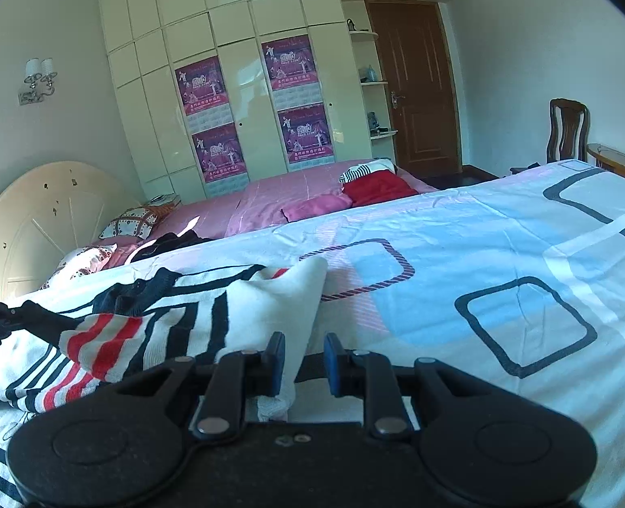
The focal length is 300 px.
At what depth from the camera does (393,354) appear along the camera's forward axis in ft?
0.643

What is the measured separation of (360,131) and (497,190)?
84.44 inches

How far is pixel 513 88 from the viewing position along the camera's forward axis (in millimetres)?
1843

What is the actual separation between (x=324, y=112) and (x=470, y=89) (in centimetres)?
163.1

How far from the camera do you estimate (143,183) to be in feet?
7.586

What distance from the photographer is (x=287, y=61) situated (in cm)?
202.5

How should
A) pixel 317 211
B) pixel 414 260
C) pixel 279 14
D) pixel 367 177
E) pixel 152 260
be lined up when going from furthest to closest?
1. pixel 279 14
2. pixel 367 177
3. pixel 317 211
4. pixel 152 260
5. pixel 414 260

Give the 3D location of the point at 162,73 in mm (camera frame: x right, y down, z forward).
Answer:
(-1196, -1490, 1907)

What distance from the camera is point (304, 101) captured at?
2197 millimetres

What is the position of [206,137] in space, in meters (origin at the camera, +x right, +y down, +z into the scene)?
(-0.856, -0.957, 2.232)

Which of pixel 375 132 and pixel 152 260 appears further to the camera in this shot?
pixel 375 132

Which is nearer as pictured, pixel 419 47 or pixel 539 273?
pixel 539 273

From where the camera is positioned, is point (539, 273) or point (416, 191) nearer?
point (539, 273)

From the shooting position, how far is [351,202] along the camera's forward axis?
1.113 m

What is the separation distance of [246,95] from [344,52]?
864 millimetres

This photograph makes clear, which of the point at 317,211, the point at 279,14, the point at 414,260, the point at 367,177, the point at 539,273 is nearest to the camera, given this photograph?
the point at 539,273

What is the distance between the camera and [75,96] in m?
1.400

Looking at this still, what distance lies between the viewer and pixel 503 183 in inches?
17.16

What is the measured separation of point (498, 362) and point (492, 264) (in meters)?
0.120

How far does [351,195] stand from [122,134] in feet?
6.924

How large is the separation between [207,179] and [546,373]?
2574 mm

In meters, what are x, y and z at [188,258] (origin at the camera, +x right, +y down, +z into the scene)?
(-0.180, 0.005, 0.413)

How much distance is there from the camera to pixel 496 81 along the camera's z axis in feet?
6.587
